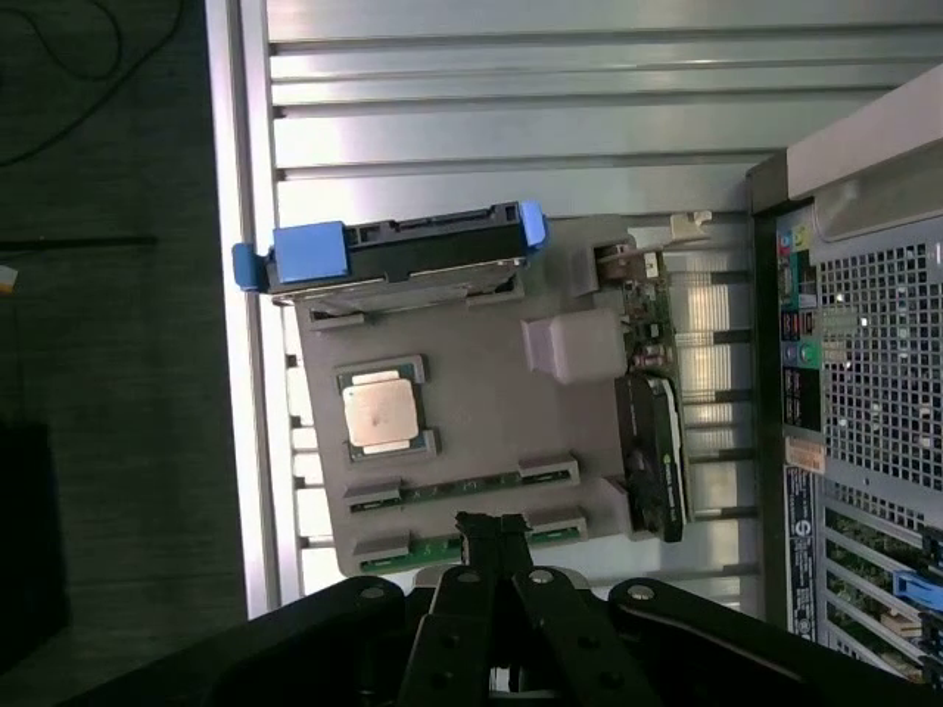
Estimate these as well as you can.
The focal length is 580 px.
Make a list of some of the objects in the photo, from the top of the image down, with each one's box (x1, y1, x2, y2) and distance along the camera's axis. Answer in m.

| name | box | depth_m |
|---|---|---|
| green circuit board | [597, 245, 679, 390] | 0.316 |
| black graphics card | [614, 373, 687, 542] | 0.311 |
| green circuit board | [351, 470, 570, 513] | 0.358 |
| green circuit board | [361, 527, 581, 573] | 0.360 |

